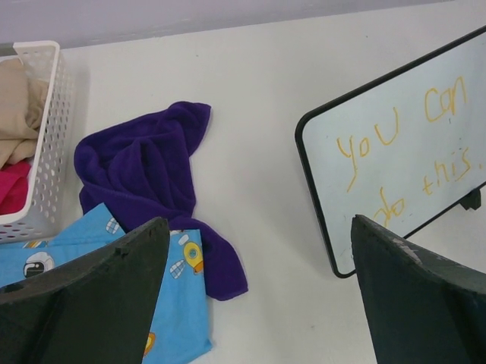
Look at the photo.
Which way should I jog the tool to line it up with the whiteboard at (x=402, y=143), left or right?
right
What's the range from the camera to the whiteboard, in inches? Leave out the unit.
13.7
